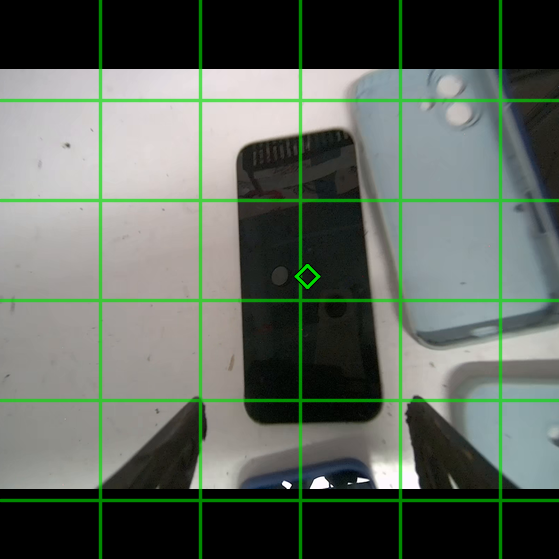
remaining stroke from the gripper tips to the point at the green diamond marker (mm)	51
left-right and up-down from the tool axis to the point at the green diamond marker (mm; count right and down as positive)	[3, -30]
